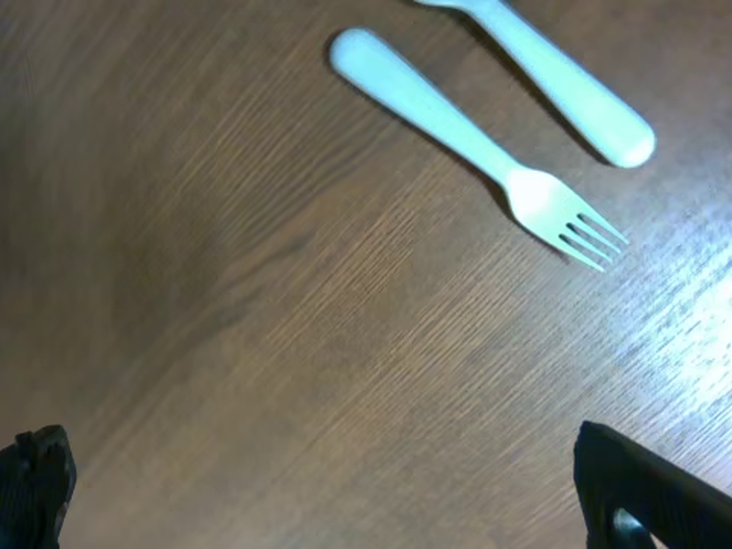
From the current fingertip position, the white plastic fork at (551, 211) is reached by moving 11.0 centimetres to the right, 0.2 centimetres up and 14.9 centimetres forward.
